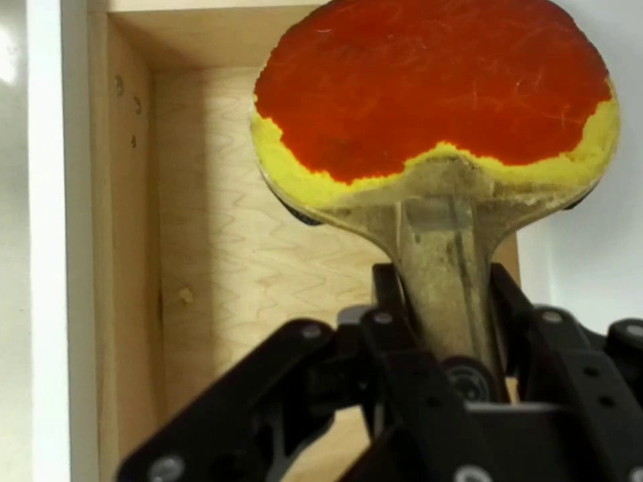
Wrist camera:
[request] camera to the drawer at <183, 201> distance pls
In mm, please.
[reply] 399 mm.
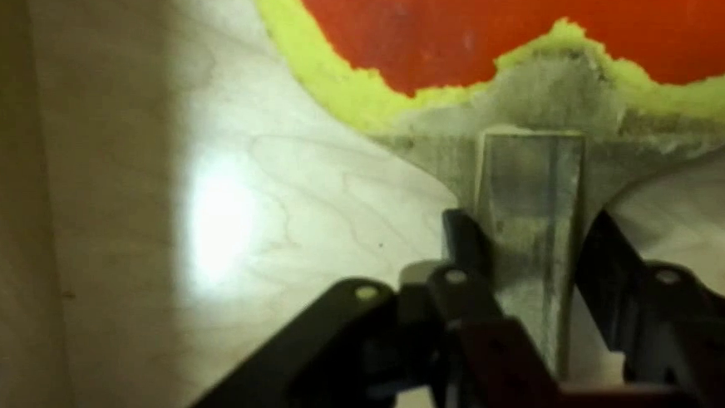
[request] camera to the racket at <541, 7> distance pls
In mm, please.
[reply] 126 mm.
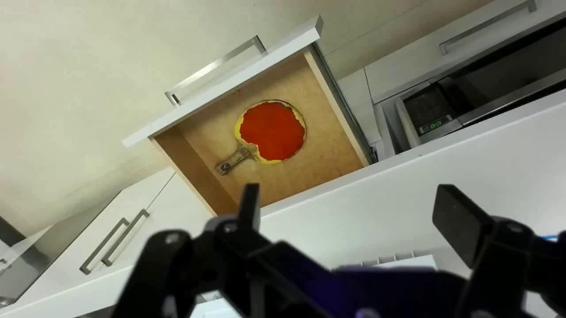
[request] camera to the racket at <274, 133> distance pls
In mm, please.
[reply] 744 mm.
